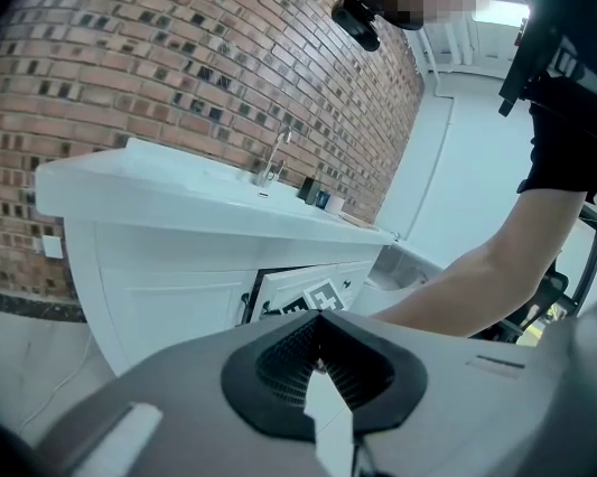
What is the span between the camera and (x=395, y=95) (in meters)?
0.99

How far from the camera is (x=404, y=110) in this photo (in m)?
1.15

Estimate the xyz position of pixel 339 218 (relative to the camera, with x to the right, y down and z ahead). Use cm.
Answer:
(20.4, -9.7, 81.2)

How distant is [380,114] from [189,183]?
1.32 metres

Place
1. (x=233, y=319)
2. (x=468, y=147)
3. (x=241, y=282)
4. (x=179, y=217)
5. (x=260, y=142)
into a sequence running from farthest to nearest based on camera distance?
(x=468, y=147) > (x=260, y=142) > (x=233, y=319) > (x=241, y=282) > (x=179, y=217)

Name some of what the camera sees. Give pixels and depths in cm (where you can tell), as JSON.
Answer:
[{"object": "brick wall", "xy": [130, 59]}, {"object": "ajar door", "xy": [302, 283], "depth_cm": 47.9}]

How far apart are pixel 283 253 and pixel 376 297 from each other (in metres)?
0.97

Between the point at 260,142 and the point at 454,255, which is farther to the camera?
the point at 454,255

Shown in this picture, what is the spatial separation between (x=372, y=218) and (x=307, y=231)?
151.5 centimetres

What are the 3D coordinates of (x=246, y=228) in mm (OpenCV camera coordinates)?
(-78, -14, 253)

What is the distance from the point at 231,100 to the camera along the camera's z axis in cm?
51.3

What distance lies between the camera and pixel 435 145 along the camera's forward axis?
3.934ft

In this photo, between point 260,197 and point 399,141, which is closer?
point 260,197

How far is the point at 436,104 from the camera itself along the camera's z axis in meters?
1.13

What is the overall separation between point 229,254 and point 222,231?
8.6cm

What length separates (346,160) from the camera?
1.03 m

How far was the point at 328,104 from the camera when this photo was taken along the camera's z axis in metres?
0.74

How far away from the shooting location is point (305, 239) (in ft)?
1.13
